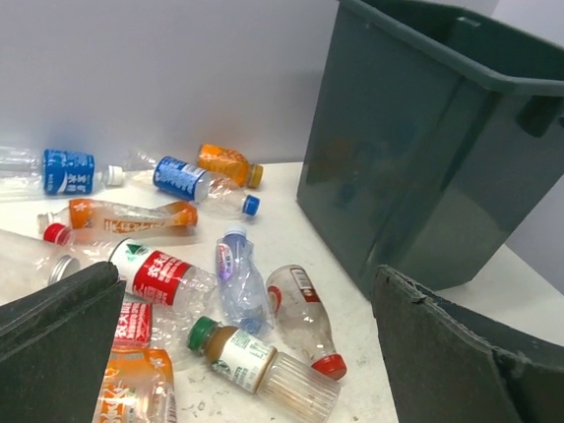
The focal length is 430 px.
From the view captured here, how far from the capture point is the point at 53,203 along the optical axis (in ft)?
2.024

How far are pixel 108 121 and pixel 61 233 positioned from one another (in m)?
0.214

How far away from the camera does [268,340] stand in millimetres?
522

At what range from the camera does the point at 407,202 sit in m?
0.506

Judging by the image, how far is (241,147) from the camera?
0.799 metres

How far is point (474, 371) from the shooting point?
0.077 metres

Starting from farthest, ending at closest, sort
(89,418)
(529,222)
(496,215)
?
1. (529,222)
2. (496,215)
3. (89,418)

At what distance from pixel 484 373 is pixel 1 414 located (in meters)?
0.090

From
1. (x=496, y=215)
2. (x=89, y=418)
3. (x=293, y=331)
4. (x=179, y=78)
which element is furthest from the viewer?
(x=179, y=78)

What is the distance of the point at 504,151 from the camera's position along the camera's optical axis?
0.463m

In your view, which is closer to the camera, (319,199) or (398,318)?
(398,318)

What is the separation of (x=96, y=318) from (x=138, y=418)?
0.937 ft

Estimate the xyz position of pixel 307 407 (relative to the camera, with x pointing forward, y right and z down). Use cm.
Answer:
(42.4, 2.6, 19.8)

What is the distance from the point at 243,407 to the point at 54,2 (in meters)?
0.543

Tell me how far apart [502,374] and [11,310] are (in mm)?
101

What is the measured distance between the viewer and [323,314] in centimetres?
51.9

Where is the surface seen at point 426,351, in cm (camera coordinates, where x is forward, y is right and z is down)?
(9.9, 3.3, 3.3)

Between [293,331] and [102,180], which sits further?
[102,180]

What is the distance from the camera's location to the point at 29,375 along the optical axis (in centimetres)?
8.7

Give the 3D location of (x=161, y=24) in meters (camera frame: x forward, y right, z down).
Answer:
(0.602, -0.171, -0.266)

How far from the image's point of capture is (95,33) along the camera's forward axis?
0.571 metres

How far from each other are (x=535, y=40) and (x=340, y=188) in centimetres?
33.1
